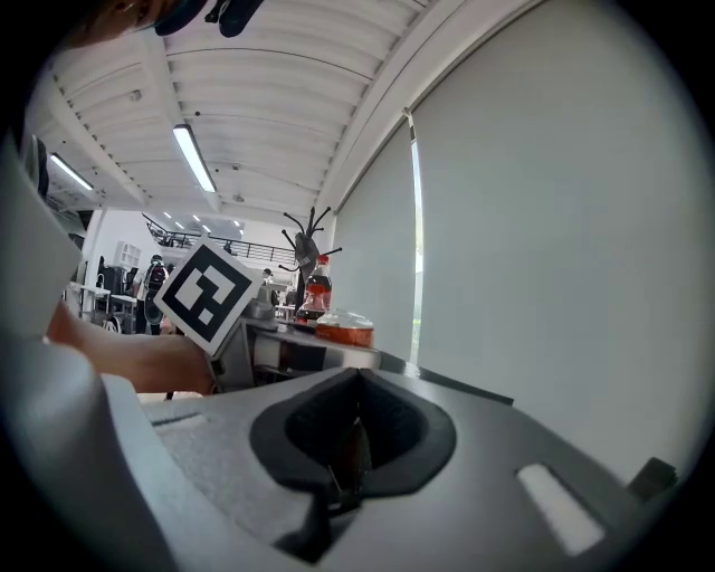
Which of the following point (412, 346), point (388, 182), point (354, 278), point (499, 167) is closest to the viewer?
point (499, 167)

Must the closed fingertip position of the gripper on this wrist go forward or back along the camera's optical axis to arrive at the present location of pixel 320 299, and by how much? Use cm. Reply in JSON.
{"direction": "forward", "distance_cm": 25.6}

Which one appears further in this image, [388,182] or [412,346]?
[388,182]

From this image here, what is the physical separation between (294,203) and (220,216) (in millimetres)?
1567

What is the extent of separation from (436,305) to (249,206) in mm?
3596

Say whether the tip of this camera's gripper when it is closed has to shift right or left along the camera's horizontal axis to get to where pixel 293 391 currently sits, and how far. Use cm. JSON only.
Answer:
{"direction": "left", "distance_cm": 2.5}

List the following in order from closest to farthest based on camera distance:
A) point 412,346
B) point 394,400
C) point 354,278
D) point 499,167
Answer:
point 394,400, point 499,167, point 412,346, point 354,278

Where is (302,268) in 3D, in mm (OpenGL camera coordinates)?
(-284, 79, -819)

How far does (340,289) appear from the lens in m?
1.75

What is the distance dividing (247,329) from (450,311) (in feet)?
2.01

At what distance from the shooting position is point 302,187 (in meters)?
2.31

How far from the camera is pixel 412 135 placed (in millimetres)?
851

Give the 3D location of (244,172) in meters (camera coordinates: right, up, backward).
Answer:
(-1.651, 1.612, -1.888)

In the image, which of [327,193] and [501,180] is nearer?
[501,180]

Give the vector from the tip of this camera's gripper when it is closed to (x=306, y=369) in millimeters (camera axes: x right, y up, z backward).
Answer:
(-32, -11, -10)

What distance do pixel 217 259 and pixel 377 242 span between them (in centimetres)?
110.0

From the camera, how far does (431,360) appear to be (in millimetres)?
600

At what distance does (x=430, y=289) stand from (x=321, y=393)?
665 millimetres

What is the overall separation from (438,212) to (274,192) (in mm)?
2753

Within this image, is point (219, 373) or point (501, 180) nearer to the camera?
point (219, 373)

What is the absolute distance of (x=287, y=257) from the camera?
636.8 cm

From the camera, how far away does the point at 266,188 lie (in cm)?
228.5

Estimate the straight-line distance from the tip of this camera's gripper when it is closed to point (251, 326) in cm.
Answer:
7.4

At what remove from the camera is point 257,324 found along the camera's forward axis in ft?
0.37

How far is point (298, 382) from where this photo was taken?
0.08m

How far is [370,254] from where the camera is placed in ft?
3.96

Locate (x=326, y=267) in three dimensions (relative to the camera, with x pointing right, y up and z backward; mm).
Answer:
(-77, 41, -398)
